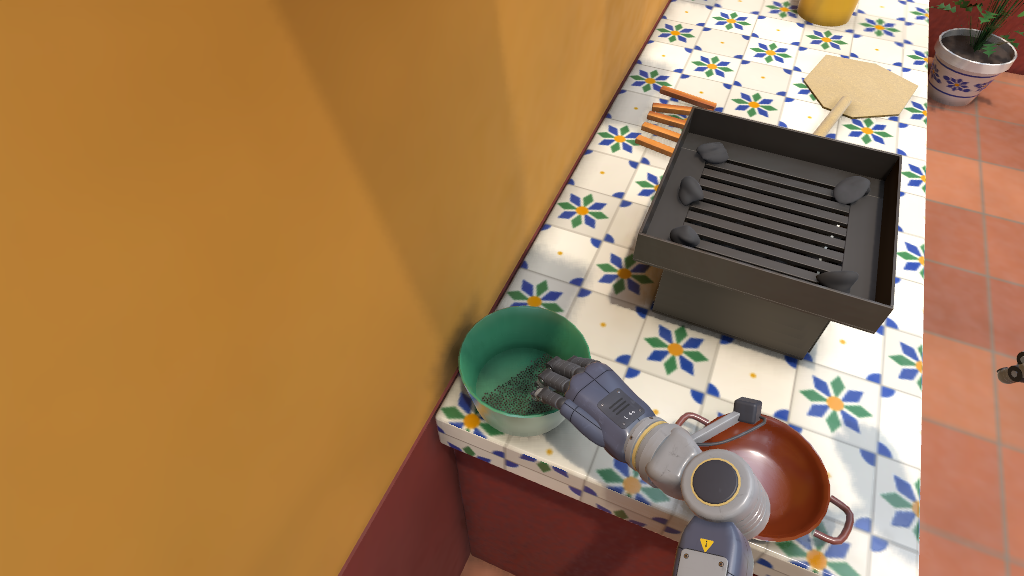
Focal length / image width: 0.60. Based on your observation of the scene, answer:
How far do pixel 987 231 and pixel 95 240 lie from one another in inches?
97.33

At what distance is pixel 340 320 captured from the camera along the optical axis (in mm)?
529

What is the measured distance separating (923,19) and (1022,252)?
37.13 inches

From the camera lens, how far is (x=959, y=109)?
8.081ft

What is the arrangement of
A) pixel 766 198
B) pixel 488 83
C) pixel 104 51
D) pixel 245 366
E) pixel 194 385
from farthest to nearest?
pixel 766 198 > pixel 488 83 > pixel 245 366 > pixel 194 385 > pixel 104 51

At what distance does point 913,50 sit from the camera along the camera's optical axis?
4.658 feet

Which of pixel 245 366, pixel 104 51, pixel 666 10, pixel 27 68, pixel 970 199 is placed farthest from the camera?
pixel 970 199

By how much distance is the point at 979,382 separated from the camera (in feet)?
5.484

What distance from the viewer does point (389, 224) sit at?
0.557 meters

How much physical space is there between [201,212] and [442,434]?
22.69 inches

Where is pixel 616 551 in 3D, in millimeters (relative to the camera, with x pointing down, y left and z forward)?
(423, -168, 1001)

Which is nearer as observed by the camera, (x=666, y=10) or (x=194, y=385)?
(x=194, y=385)

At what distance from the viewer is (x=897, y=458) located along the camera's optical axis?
79.4 cm

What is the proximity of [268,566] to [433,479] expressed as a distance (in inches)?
15.66

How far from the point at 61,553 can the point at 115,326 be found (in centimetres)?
12.7

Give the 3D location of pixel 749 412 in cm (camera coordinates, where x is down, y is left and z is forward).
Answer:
(12.7, -24.2, 63.4)

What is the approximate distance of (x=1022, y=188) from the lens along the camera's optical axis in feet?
7.108

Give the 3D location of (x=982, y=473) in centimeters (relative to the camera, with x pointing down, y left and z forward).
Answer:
(45.0, -114.1, 151.0)

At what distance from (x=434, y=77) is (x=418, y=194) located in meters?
0.108

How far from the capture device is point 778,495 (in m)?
0.757

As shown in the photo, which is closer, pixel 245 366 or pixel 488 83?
pixel 245 366

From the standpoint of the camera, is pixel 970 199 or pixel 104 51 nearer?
pixel 104 51

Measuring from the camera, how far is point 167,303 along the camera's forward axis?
1.129ft
